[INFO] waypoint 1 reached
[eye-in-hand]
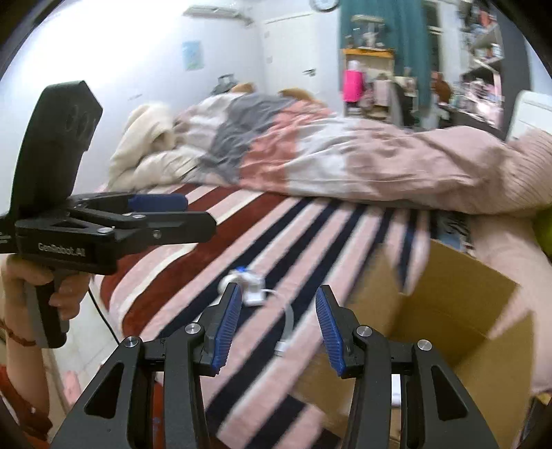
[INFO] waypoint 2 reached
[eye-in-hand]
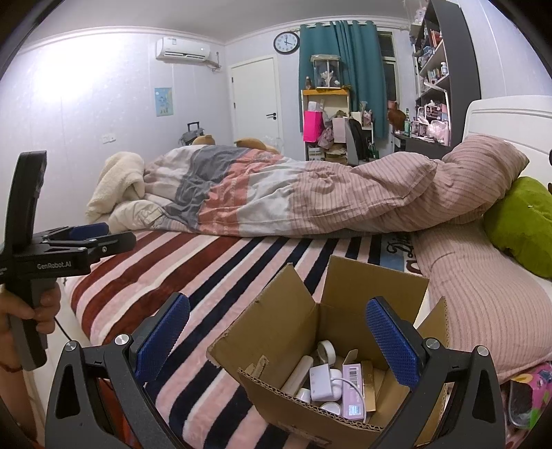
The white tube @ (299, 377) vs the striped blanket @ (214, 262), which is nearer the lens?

white tube

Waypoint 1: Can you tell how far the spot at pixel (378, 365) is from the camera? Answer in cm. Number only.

5.6

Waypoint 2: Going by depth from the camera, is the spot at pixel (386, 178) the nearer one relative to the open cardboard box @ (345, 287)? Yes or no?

No.

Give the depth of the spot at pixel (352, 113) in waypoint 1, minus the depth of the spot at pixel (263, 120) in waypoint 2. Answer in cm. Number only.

-79.2

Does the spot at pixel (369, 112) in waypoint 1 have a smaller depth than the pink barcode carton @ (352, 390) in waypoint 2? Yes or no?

No.

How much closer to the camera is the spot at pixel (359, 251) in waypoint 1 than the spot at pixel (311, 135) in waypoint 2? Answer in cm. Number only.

203.0

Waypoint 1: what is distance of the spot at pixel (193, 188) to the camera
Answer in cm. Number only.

62.9

